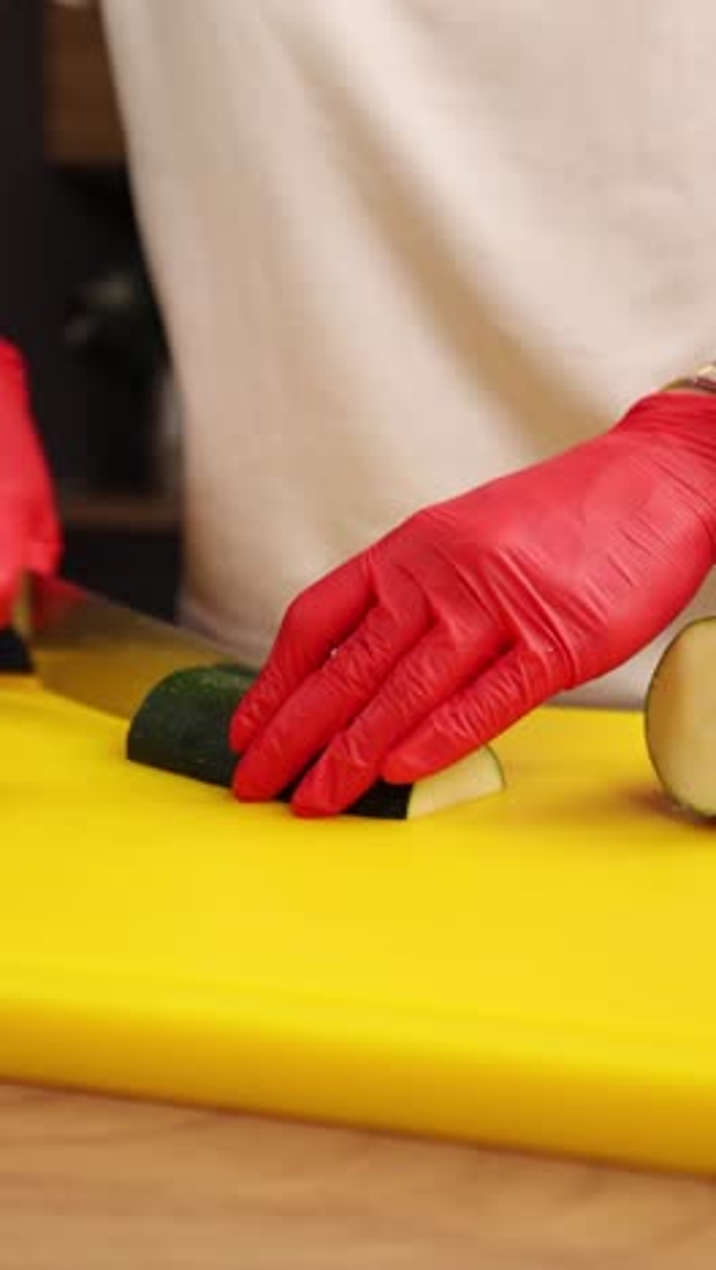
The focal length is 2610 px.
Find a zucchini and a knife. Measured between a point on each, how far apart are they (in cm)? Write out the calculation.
Zucchini: pixel (210, 755), depth ≈ 75.1 cm
Knife: pixel (104, 647), depth ≈ 86.5 cm
Difference across the image ≈ 5.2 cm
Depth difference = 86.5 − 75.1 = 11.4 cm
Distance = √(difference across the image² + depth difference²) = √(5.2² + 11.4²) = 12.5 cm
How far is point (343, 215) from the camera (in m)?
0.928
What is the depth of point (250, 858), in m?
0.683
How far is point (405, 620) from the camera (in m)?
0.738
